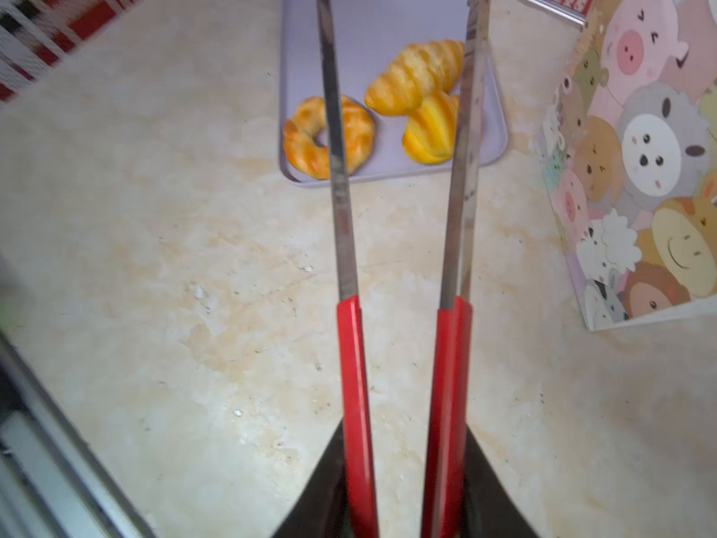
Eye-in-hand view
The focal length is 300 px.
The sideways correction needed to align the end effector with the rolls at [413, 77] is 1.9 cm right.
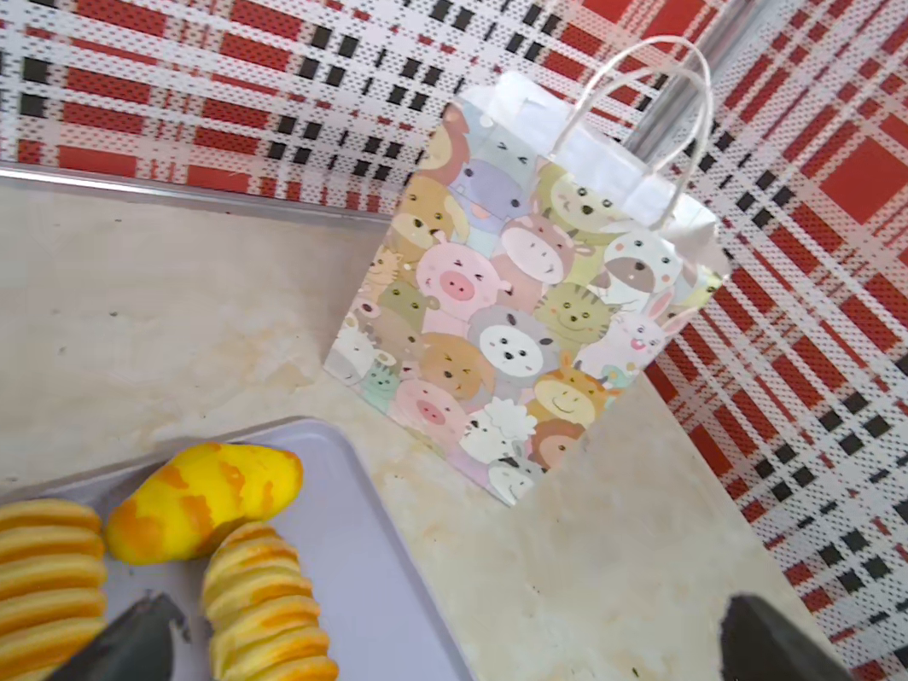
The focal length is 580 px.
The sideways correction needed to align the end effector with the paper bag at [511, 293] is 5.0 cm right.
